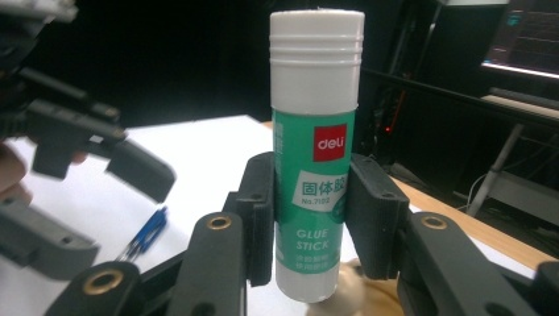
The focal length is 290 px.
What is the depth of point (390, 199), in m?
0.07
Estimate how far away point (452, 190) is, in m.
1.65
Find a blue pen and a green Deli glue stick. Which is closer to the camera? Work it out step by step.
Blue pen: at (144, 238), depth ≈ 24.9 cm
Green Deli glue stick: at (315, 36), depth ≈ 7.1 cm
Depths: 7.1 < 24.9
Answer: green Deli glue stick
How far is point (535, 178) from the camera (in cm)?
153.7
